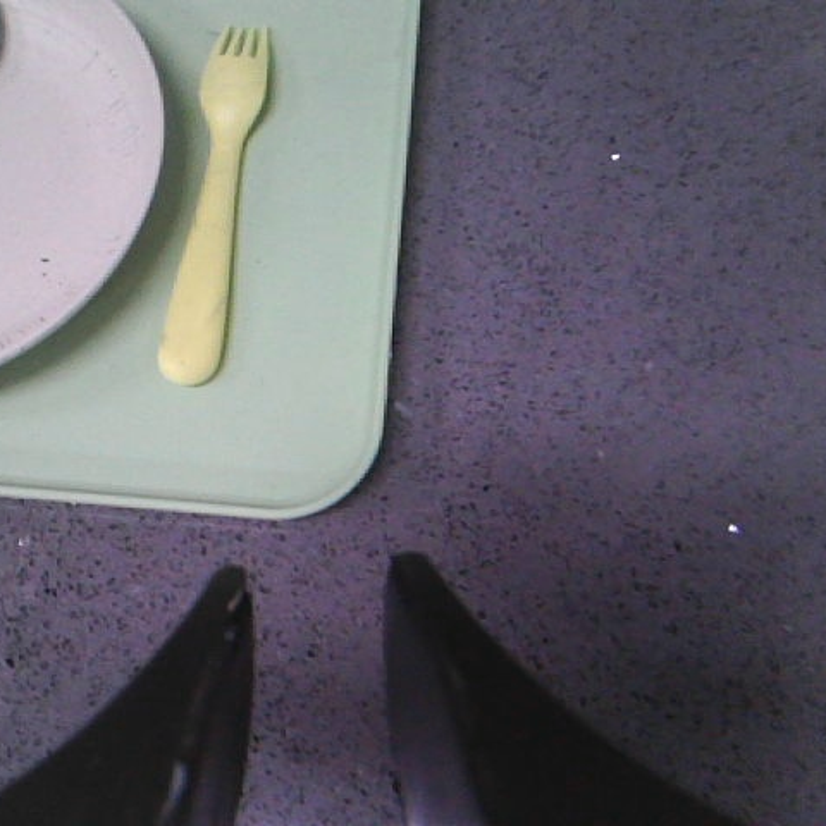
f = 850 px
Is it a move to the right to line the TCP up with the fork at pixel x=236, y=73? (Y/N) N
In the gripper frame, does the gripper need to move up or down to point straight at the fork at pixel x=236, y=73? In gripper coordinates, the vertical direction toward the fork at pixel x=236, y=73 is up.
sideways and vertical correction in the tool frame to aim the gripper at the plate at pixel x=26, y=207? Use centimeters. The gripper should go 11.4 cm left and 2.3 cm up.
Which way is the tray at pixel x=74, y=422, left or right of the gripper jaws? From what I can see, left.
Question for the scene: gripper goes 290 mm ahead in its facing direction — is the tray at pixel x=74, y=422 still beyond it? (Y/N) N
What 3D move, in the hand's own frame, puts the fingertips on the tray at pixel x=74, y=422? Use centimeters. In the gripper's own frame, the offset from the fingertips to the tray at pixel x=74, y=422 is 8.8 cm left, 4.3 cm down and 17.6 cm forward.
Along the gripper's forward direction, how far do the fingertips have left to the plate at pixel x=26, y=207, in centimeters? I'd say 23.1 cm.
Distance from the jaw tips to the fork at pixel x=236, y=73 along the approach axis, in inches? Roughly 10.4 in ahead of the tips.
